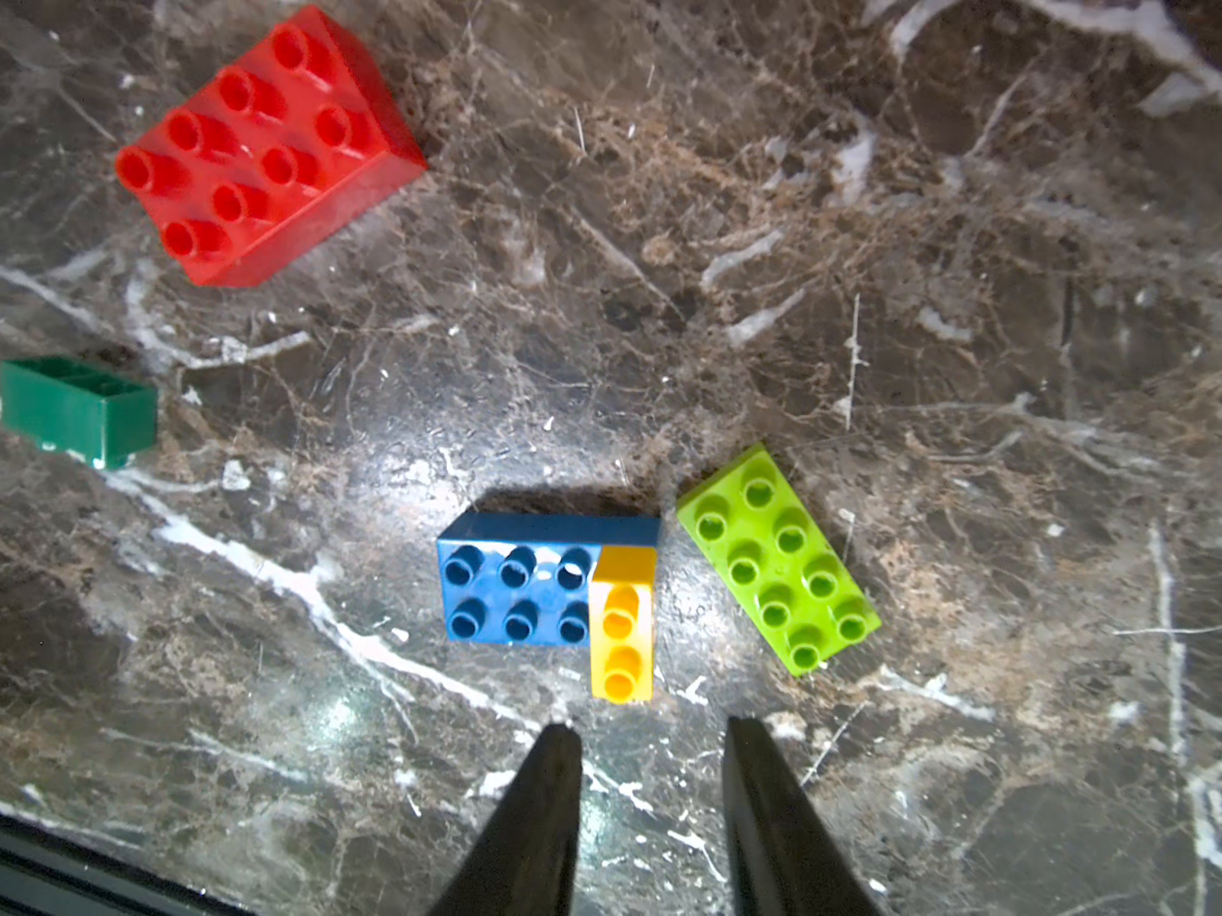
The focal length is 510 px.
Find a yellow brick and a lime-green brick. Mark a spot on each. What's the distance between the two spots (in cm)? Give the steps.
Yellow brick: at (621, 586), depth ≈ 12.6 cm
Lime-green brick: at (743, 516), depth ≈ 15.0 cm
Difference in the image plane ≈ 3.7 cm
Depth difference = 15.0 - 12.6 = 2.4 cm
Straight-line distance = √(difference in the image plane² + depth difference²) = √(3.7² + 2.4²) = 4.4 cm
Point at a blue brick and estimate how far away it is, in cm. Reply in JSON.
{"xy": [514, 561], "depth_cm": 14.2}
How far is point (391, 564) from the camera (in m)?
0.172
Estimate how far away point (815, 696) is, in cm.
17.5
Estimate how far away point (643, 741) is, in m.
0.185
